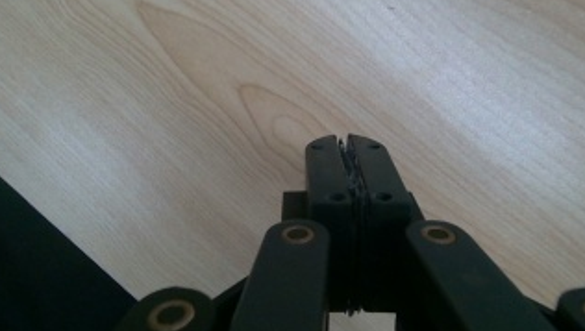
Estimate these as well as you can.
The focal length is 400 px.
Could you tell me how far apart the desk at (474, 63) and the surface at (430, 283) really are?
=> It comes to 128 mm.
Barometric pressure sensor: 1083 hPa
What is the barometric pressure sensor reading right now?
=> 1083 hPa
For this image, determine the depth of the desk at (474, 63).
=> Depth: 161 mm.
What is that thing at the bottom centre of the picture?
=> It's the robot's black gripper, with its two fingers closed together.
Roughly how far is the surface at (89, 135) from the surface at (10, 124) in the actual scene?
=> I'd say 37 mm.
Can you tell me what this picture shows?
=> A black two-fingered gripper is held over a light wood-grain surface, with a dark area in the lower left corner.
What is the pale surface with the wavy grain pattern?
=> It's a wood-grain surface, like a tabletop.
